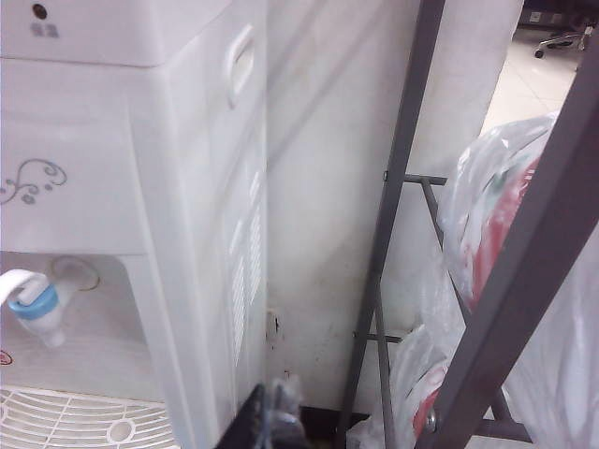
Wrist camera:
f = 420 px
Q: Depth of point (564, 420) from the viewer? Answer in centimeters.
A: 19.0
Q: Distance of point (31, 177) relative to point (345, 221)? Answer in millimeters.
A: 411
